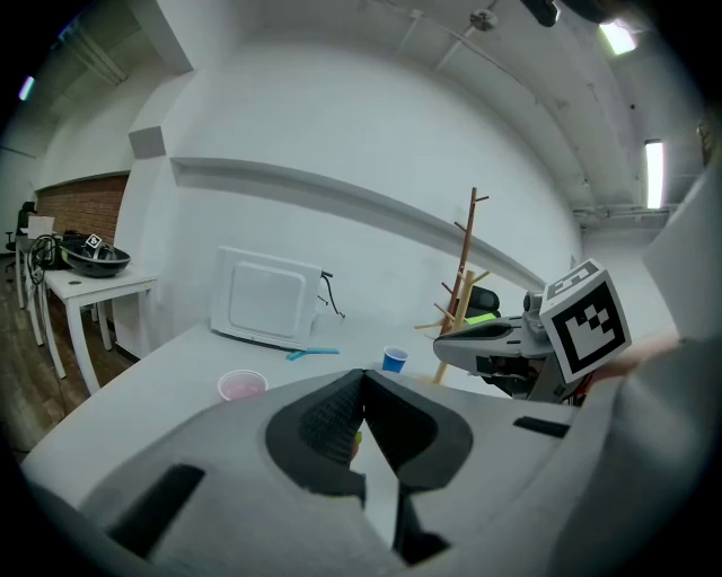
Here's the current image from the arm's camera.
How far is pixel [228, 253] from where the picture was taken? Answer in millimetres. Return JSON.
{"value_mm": 375}
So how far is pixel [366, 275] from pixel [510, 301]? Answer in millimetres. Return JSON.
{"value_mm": 1636}
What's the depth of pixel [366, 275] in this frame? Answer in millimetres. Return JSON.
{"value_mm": 1089}
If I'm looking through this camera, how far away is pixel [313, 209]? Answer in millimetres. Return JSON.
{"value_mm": 968}
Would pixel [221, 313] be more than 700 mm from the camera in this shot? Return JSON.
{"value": false}
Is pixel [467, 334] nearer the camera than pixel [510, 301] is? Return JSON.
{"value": true}
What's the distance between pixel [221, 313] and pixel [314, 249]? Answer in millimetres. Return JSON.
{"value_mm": 687}
